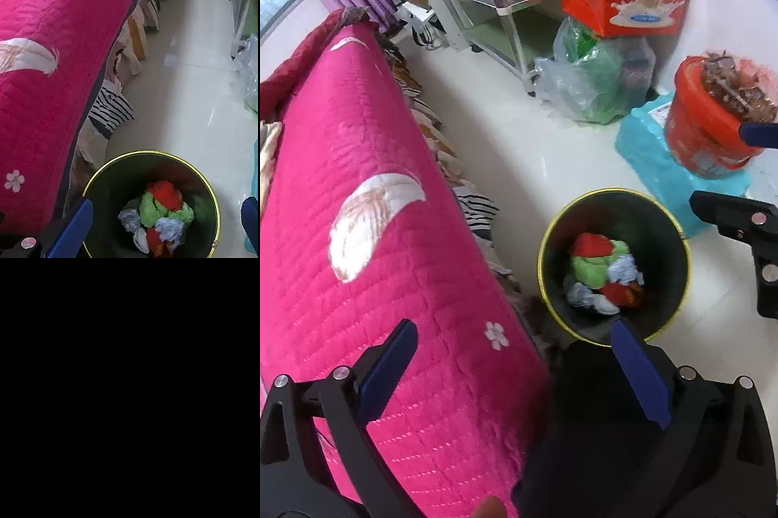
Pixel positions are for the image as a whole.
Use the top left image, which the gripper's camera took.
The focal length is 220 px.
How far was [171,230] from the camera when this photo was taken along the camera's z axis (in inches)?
17.31

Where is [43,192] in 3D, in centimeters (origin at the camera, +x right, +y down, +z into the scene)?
(-14.2, 9.9, 32.1)

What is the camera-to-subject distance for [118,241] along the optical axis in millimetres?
467

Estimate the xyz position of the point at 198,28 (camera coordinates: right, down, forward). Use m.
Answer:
(0.270, -0.422, 0.790)

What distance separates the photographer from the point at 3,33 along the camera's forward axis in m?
0.235

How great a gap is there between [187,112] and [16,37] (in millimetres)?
534

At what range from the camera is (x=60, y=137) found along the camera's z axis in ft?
1.164

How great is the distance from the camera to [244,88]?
1.905 ft

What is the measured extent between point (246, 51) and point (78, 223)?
653 millimetres

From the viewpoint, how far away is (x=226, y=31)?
76.1 cm

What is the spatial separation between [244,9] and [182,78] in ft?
1.028

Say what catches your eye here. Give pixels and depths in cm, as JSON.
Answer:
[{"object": "pink quilted bed", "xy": [14, 82], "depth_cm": 24.0}]

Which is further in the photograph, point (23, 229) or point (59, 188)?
point (59, 188)

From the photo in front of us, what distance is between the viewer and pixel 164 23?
0.830 metres

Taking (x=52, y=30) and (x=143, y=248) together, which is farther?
(x=143, y=248)

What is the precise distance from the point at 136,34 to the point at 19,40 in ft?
1.545

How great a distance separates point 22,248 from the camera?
0.068 metres

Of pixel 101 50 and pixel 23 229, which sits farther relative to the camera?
pixel 101 50
